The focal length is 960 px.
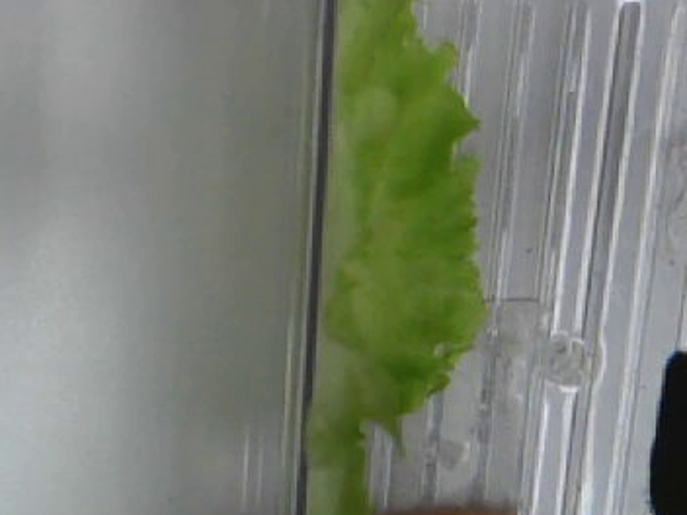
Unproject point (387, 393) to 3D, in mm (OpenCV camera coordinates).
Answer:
(9, 28, 202)

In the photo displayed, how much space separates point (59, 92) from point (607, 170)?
0.113m

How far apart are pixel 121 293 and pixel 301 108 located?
0.052 m

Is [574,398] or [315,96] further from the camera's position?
[574,398]

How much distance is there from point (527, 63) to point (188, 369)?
93 millimetres

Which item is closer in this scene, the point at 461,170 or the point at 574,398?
the point at 461,170

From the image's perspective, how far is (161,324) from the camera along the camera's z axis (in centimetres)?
19.5

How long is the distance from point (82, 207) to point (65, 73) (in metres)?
0.026

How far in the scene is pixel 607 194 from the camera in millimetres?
207

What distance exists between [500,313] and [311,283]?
42 millimetres

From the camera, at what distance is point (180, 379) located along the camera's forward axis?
0.199 metres

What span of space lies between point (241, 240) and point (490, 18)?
6.7cm

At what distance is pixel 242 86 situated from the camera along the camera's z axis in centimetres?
18.5

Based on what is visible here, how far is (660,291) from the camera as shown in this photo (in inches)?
8.48

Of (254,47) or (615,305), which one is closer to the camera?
(254,47)

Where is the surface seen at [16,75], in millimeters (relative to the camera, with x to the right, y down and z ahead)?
(-61, -34, 176)

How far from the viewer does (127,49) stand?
7.05 inches

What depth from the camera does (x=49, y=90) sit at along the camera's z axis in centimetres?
17.8

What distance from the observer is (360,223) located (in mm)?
181

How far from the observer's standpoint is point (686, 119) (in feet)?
0.675

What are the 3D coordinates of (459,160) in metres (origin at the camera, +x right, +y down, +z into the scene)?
(0.023, -0.019, 0.194)
